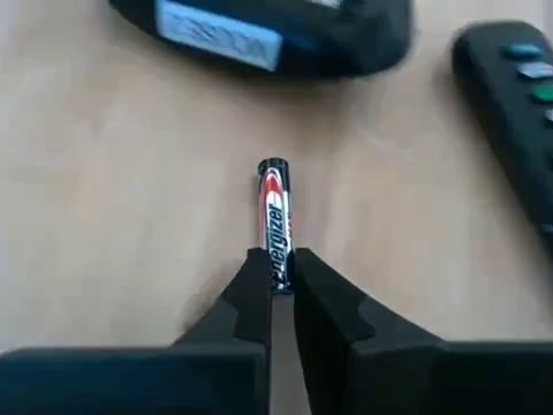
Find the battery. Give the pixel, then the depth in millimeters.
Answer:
(274, 219), 109 millimeters

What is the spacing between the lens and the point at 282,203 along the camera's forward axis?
111 millimetres

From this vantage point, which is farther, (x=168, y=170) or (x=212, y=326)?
(x=168, y=170)

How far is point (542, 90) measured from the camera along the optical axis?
14.4cm

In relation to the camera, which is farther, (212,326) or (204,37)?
(204,37)

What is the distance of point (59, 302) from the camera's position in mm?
99

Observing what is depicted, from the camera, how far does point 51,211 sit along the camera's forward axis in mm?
108

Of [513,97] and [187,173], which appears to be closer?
[187,173]

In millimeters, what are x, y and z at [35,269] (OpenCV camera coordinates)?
(-69, 18, 101)

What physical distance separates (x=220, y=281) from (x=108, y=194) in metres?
0.045

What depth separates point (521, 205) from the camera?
147mm

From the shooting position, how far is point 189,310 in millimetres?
106

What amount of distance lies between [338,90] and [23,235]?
12.2 centimetres

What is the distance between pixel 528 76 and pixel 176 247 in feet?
0.468

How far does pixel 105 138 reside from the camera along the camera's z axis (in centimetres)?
12.1

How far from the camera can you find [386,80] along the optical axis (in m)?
0.157

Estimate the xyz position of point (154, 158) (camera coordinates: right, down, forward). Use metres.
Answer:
(-0.041, -0.016, 0.122)

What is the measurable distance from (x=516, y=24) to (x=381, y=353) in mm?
164
